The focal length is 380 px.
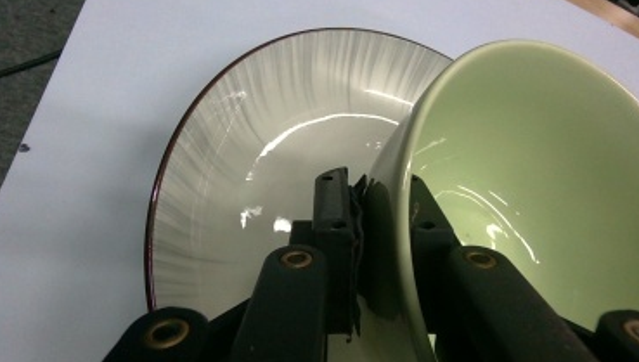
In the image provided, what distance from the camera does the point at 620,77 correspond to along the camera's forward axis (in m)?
0.315

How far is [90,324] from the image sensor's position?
10.8cm

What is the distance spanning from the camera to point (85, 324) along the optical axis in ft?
0.351

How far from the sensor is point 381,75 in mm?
168

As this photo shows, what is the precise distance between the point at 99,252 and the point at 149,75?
0.070 m

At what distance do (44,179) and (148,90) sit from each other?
4.7 cm

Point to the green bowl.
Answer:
(537, 196)

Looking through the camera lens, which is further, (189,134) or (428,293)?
(189,134)

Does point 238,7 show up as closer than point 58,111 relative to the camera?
No

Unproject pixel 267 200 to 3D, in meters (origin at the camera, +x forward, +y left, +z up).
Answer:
(0.138, 0.019, -0.007)

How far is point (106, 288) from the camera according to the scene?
113 mm

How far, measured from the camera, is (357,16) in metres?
0.210

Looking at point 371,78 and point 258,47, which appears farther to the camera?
point 371,78

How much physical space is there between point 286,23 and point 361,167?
0.275 ft

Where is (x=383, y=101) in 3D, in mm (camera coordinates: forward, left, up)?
(172, -29, 36)

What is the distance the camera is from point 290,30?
0.609 feet

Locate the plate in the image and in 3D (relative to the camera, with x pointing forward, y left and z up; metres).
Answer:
(250,146), at (0.136, 0.025, 0.012)

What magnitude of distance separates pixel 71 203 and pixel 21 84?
81.1 cm

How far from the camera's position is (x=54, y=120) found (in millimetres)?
127
